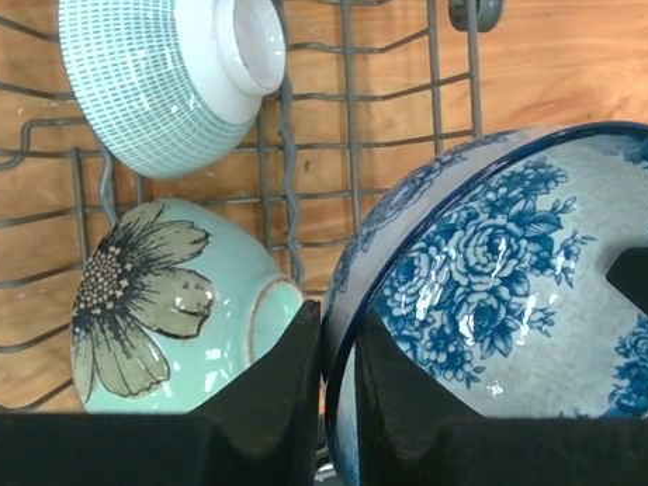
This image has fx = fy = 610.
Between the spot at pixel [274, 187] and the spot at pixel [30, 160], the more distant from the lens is the spot at pixel [274, 187].
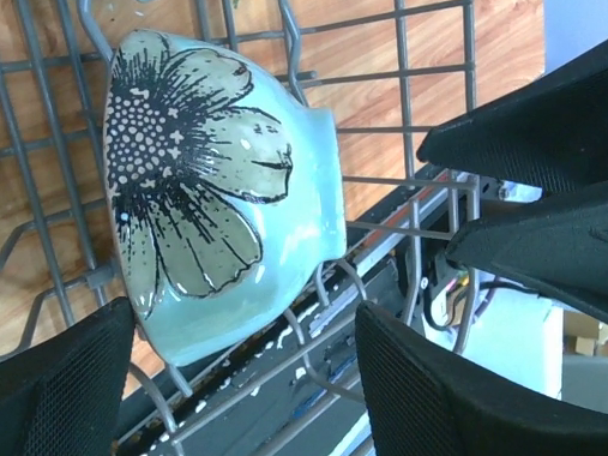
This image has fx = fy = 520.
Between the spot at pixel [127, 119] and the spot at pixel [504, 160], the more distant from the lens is the spot at pixel [504, 160].
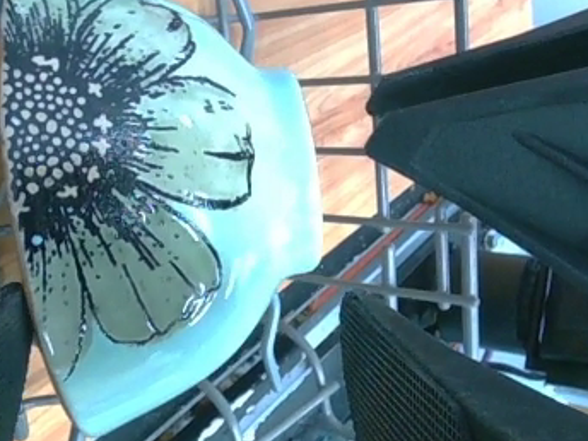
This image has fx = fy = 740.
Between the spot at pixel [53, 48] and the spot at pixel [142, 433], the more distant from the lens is the spot at pixel [142, 433].
